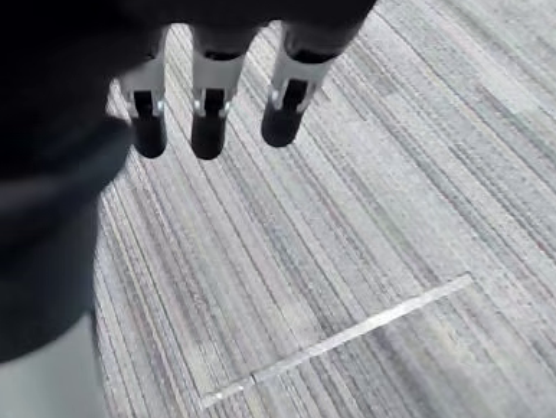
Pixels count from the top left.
- distance from the striped floor at pixel [448, 195] to the spot at pixel [199, 118] in inches? Leave out the unit.
= 16.5
- Find the depth of the striped floor at pixel [448, 195]. Report lengths in inches. Leave out the unit.
= 20.5
- I need to know which of the spot at pixel [412, 206] and the spot at pixel [199, 118] is farther from the camera.
= spot at pixel [412, 206]
- The spot at pixel [484, 140] to the spot at pixel [412, 206], how far in inches? Leave out the unit.
= 4.7
- how far away is the spot at pixel [471, 391] from the spot at pixel [429, 376]
Report lengths in inches. Leave out the unit.
= 1.4
- Which is closer: the spot at pixel [429, 376], the spot at pixel [484, 140]?
= spot at pixel [429, 376]
- Looking at this photo, what's the depth of the spot at pixel [471, 391] in inches? Leave out the unit.
= 17.4
